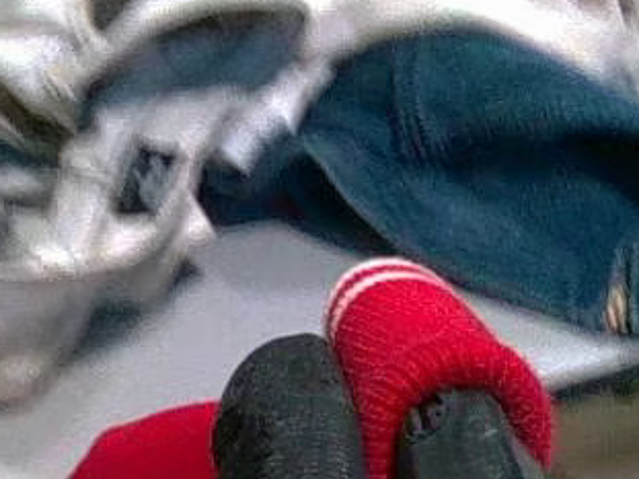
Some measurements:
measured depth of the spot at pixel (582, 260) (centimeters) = 38
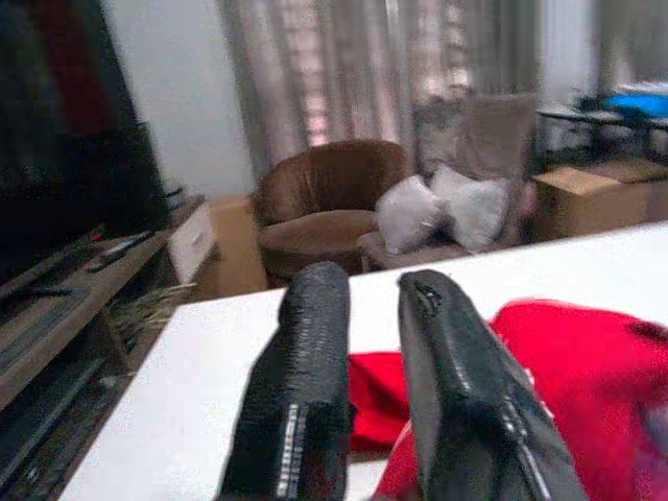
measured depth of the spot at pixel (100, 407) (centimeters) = 90
